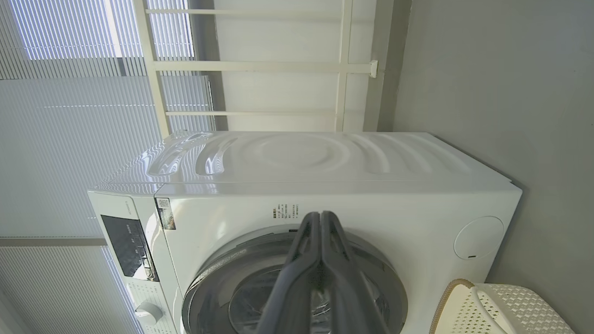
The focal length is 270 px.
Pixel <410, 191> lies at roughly 44.6cm from the camera.
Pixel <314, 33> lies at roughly 106.4cm from the camera.
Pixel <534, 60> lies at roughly 45.1cm from the camera.
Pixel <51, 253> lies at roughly 142.3cm from the camera.
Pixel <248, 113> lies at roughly 115.2cm from the camera.
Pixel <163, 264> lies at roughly 49.4cm from the camera.
